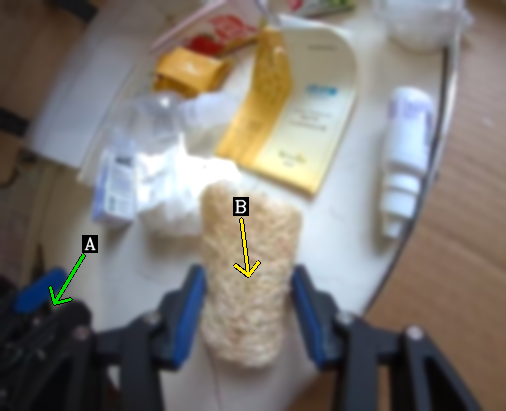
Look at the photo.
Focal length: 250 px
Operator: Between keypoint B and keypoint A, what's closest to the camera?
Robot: Keypoint B.
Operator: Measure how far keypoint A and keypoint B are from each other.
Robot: 52.4 cm.
